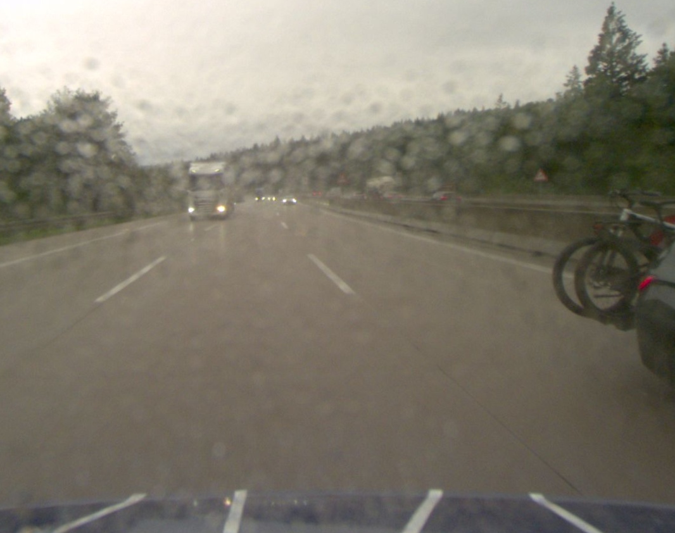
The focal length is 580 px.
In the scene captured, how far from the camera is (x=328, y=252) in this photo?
52.0ft

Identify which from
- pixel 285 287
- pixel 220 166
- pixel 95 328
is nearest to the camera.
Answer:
pixel 95 328

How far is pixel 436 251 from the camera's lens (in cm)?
1593

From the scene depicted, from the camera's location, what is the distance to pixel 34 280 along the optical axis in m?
11.3

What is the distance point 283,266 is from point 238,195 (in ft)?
136

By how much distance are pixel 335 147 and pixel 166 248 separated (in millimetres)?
37587

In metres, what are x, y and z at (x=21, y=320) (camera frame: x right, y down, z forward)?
(-4.44, 0.78, 7.49)

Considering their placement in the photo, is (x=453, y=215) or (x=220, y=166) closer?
(x=453, y=215)

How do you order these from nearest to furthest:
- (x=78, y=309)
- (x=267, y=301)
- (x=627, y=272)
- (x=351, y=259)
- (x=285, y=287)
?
(x=627, y=272) → (x=78, y=309) → (x=267, y=301) → (x=285, y=287) → (x=351, y=259)

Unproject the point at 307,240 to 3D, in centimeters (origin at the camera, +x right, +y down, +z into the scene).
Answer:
(-128, -95, 2014)

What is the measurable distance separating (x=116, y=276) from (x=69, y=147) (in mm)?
34559

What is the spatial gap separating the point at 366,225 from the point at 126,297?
18.8m

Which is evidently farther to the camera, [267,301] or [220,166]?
[220,166]

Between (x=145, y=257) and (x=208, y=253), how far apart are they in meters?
1.83

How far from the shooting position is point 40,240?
22356 mm

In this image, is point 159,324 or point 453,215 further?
point 453,215

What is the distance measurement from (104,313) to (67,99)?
38307 mm

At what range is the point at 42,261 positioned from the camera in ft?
48.2

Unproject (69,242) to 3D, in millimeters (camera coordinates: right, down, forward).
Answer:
(-10469, -863, 20813)

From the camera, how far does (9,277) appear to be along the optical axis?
1154cm

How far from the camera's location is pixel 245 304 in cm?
879

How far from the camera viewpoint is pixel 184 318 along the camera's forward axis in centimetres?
779

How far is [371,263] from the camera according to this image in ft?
44.2
